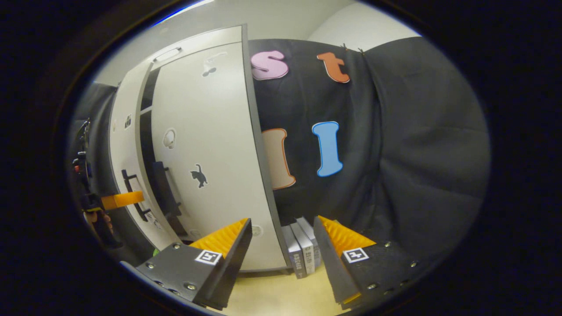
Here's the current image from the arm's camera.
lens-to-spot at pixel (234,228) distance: 0.11 m
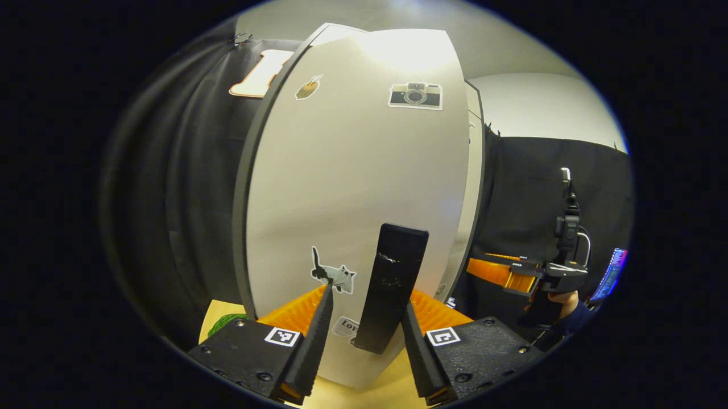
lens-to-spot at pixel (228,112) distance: 0.38 m
